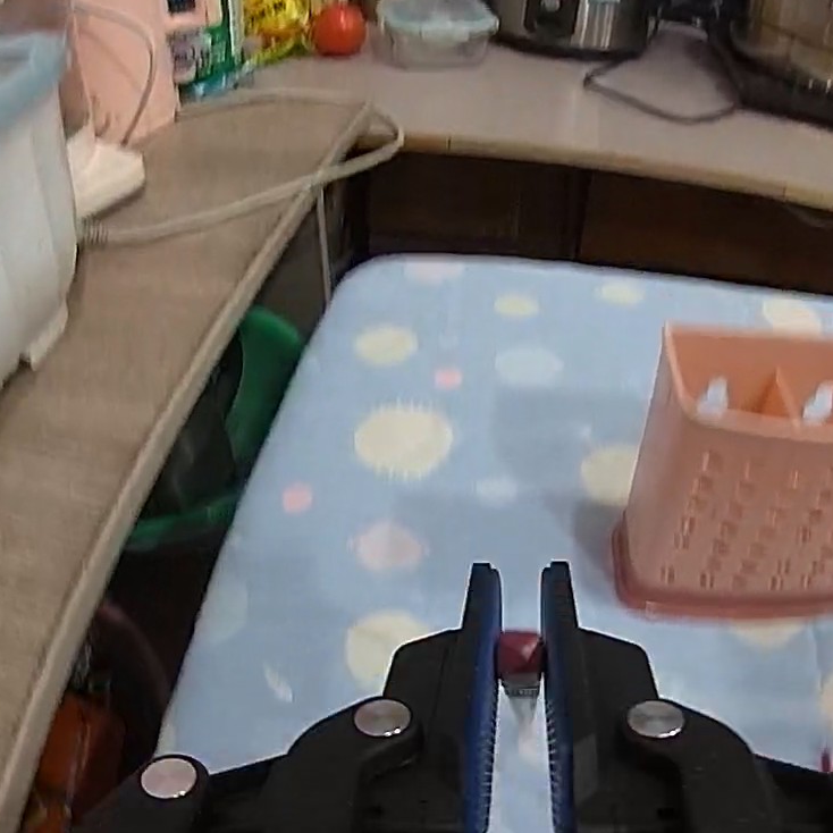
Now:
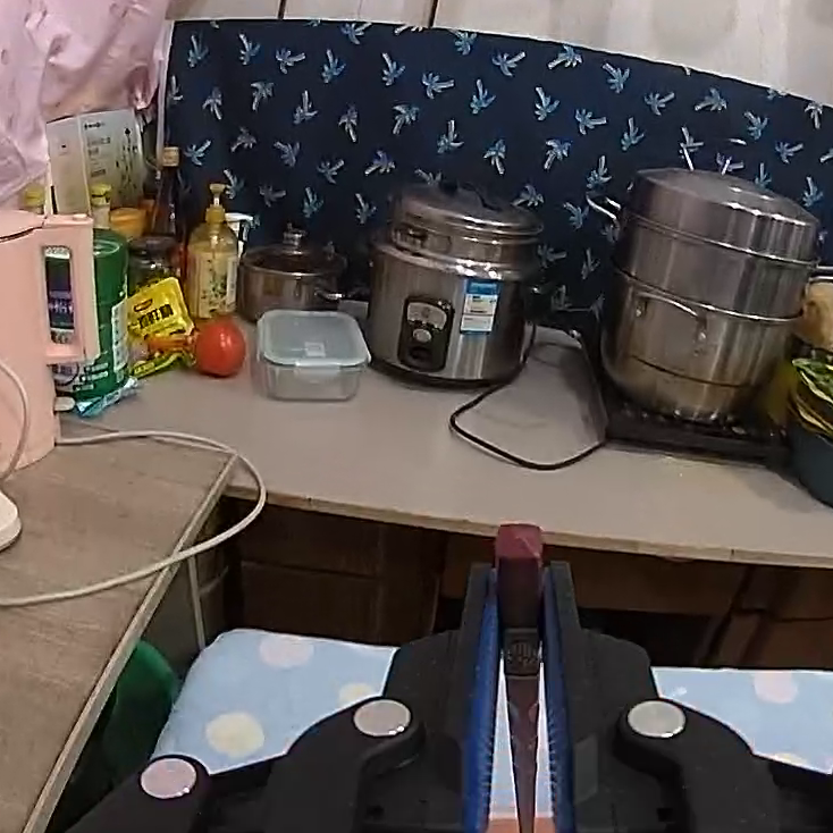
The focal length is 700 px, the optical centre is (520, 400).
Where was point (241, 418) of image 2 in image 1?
[367, 83]
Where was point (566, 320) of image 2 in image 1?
[688, 13]
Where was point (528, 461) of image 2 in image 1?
[667, 112]
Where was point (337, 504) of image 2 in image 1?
[478, 142]
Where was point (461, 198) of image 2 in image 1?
out of view
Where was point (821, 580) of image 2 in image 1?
out of view
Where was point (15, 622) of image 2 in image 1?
[143, 255]
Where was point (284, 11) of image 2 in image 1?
out of view
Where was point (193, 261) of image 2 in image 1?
out of view
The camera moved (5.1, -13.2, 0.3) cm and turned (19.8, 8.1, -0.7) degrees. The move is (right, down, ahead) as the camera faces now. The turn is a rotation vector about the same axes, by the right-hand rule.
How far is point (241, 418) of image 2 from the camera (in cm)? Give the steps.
Match in image 1: (367, 83)
Lens distortion: too large to triangulate
Estimated depth ≈ 83.0 cm
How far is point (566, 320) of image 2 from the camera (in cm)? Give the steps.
Match in image 1: (688, 13)
Lens distortion: too large to triangulate
Estimated depth ≈ 132.0 cm
